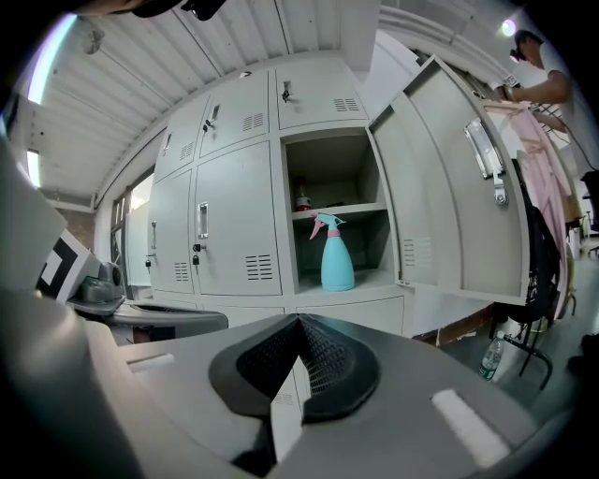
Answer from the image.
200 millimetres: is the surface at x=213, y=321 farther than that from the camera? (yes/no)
No

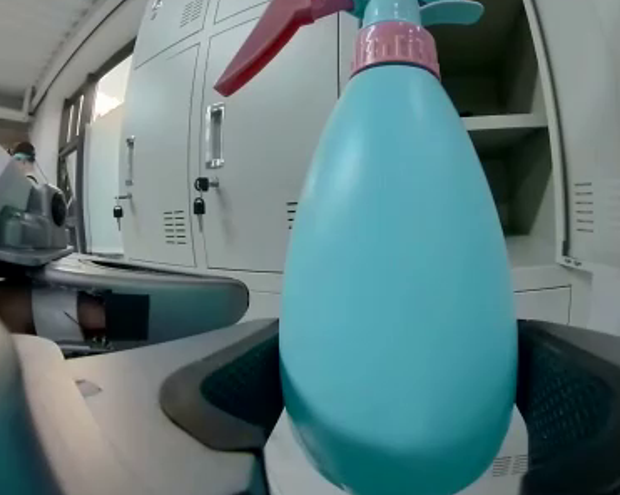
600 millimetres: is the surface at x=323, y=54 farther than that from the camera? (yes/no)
No

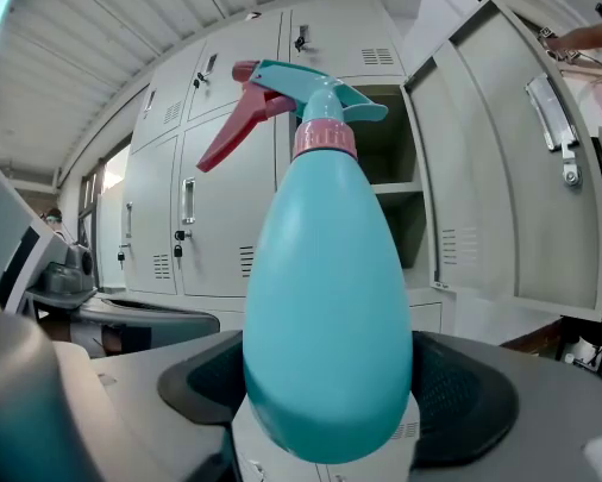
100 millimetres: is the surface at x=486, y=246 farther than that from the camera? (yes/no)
Yes

